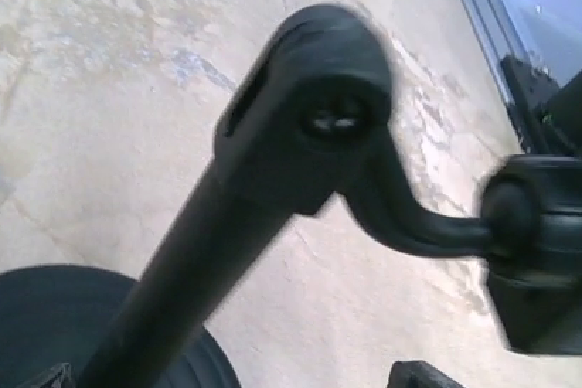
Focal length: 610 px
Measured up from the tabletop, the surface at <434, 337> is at 0 inches.
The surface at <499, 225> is 5 inches above the tabletop.
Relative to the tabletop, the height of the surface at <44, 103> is 0 inches.
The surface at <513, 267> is 5 inches above the tabletop.
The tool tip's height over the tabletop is 3 inches.
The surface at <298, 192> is 5 inches above the tabletop.
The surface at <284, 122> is 6 inches above the tabletop.
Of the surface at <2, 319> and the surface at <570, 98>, the surface at <2, 319> is lower.
